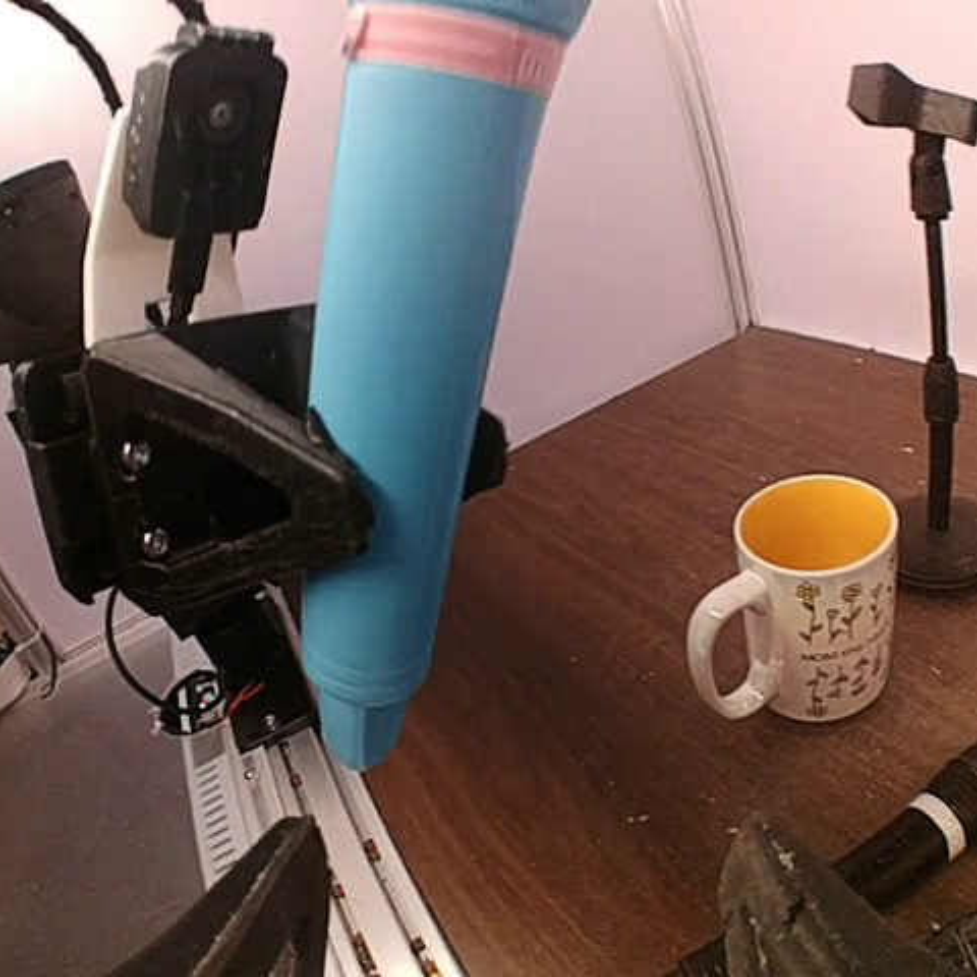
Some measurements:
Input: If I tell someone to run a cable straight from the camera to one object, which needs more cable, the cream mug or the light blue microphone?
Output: The cream mug
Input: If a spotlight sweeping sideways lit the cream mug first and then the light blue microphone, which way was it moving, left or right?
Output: Left
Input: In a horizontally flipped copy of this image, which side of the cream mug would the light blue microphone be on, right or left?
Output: Right
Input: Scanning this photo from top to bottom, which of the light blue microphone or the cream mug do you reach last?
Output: The cream mug
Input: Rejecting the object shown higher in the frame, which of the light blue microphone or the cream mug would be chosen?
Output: The cream mug
